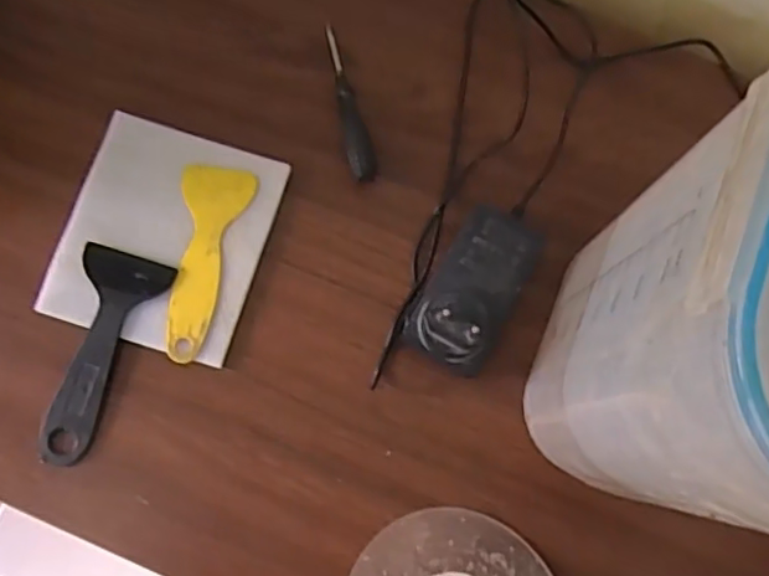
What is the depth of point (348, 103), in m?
0.484
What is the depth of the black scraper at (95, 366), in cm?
44.8
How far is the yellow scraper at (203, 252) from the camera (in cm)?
46.6
